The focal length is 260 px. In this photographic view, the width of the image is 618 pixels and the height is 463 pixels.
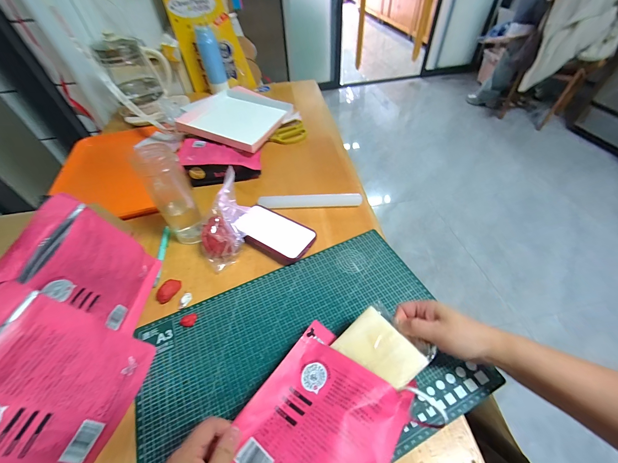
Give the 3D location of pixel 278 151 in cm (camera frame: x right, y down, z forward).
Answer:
(-8.1, -21.7, 71.2)

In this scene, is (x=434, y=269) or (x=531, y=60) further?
(x=531, y=60)

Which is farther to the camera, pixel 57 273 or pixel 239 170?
pixel 239 170

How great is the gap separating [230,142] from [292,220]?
30.1cm

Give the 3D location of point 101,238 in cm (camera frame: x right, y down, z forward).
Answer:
(-29.2, 1.0, 37.2)

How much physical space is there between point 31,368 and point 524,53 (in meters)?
2.726

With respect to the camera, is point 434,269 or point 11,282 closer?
point 11,282

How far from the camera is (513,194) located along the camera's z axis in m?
1.643

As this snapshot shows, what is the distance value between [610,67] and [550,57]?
1.594 ft

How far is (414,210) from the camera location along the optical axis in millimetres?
1522

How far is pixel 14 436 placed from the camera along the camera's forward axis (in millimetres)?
254

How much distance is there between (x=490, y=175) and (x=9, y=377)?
7.220 feet

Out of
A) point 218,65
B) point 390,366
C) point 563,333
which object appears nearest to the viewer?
point 390,366

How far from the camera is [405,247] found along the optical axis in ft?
4.517

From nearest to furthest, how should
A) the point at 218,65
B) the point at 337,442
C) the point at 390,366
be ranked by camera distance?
the point at 337,442 < the point at 390,366 < the point at 218,65

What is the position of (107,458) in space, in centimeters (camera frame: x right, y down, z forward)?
(-24.0, 27.1, 31.5)

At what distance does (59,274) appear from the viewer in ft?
1.043

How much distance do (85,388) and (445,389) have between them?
1.420 feet

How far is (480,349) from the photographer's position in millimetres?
291

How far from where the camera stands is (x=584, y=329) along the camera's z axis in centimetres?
109.9

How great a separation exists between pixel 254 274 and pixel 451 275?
3.566 ft

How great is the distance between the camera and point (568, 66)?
5.939 feet

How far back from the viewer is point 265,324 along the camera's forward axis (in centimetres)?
40.7
